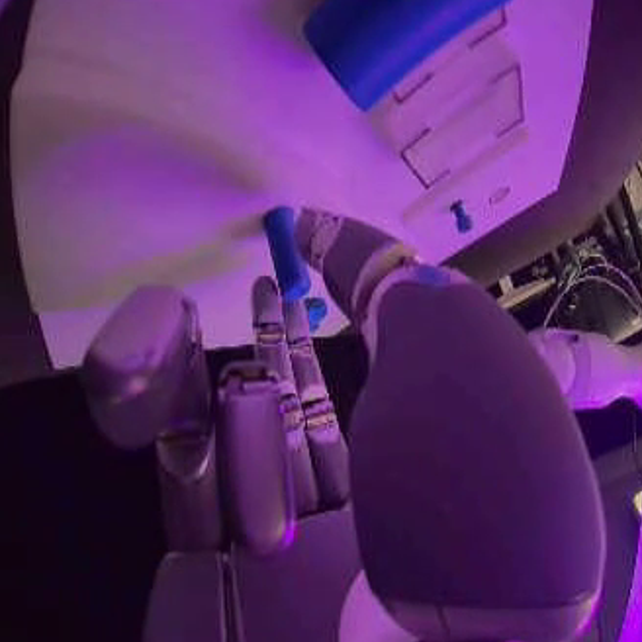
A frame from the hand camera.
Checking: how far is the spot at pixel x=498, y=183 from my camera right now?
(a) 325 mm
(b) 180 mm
b
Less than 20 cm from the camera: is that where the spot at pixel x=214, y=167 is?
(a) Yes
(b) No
a
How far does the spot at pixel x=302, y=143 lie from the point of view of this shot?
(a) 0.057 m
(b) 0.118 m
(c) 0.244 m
b
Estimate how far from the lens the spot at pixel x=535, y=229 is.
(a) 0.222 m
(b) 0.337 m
b
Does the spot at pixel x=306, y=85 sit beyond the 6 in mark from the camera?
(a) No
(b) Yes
a
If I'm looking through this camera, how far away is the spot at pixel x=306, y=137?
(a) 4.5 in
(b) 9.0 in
a
